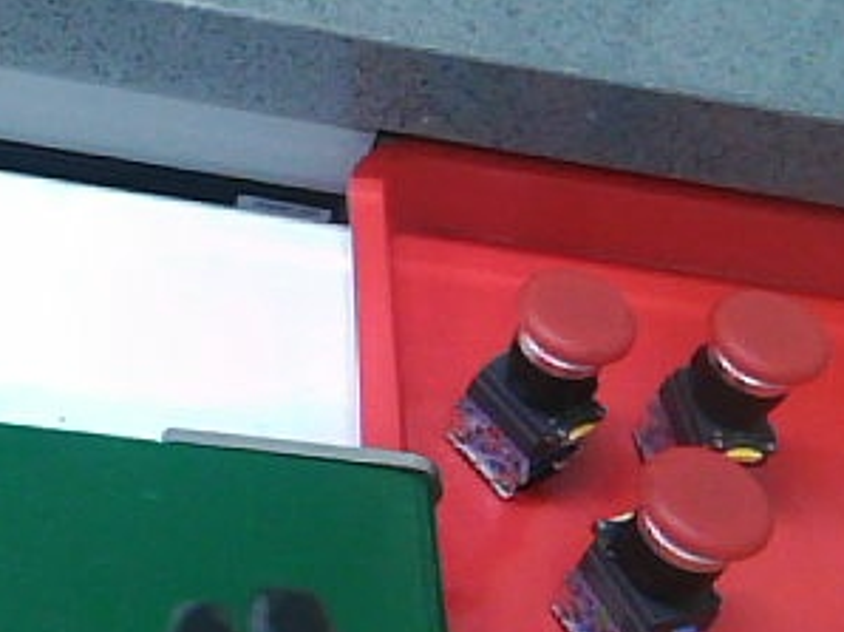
Input: Which way should someone move the red button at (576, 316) so it appears centred left-to-right in the photo, with the camera unchanged?
Output: left
Input: Is the width of the red button shorter than 2 cm? Answer yes or no.
Output: no
